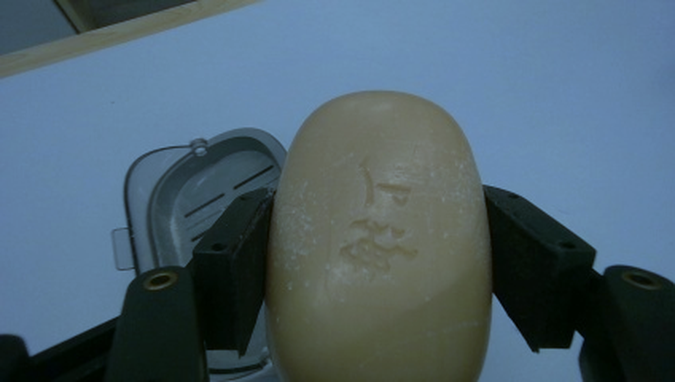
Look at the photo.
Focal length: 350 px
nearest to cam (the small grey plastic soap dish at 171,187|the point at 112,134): the small grey plastic soap dish at 171,187
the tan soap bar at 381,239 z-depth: 2.9 inches
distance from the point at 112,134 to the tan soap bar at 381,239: 10.7 inches
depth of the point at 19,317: 7.6 inches
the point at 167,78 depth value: 11.7 inches
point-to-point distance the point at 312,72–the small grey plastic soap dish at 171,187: 6.4 inches
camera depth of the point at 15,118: 10.8 inches
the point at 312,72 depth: 11.8 inches
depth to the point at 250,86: 11.5 inches
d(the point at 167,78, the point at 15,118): 4.7 inches
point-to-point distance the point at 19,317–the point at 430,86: 12.5 inches
